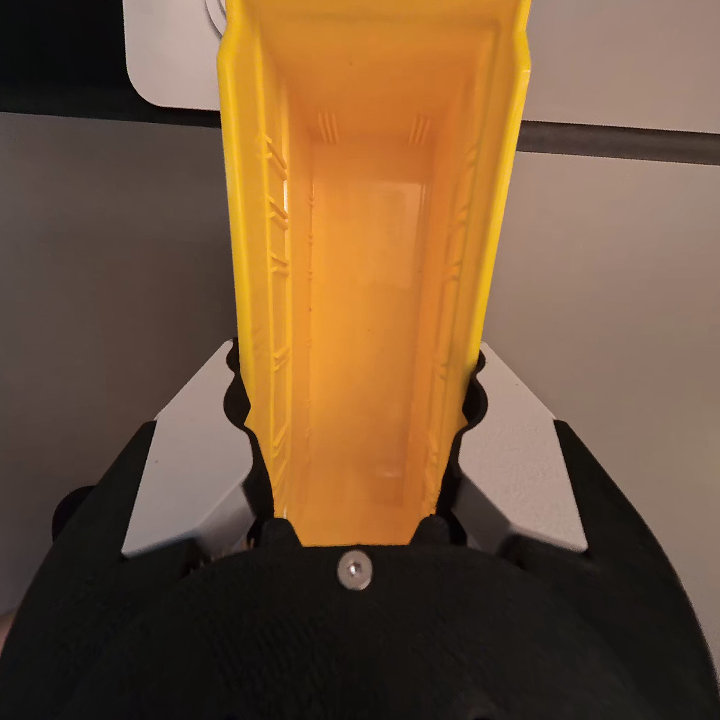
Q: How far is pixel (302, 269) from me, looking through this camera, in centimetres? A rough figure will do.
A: 19 cm
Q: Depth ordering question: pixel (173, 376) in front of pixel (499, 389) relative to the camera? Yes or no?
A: No
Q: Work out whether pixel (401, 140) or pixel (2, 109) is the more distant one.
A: Pixel (2, 109)
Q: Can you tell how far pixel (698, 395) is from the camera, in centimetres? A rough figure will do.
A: 30 cm
